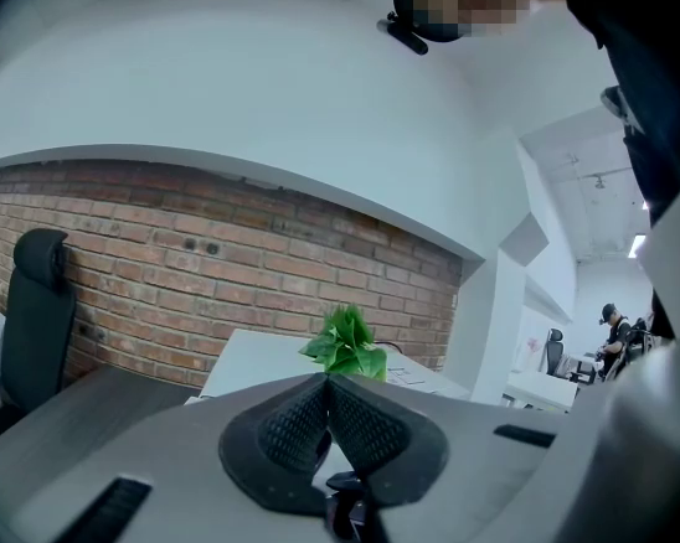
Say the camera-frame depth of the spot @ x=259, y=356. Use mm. About 283 millimeters.
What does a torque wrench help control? How tightly a bolt is turned
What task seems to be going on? Possibly handling something on a desk
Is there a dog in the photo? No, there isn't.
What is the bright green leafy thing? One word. Plant
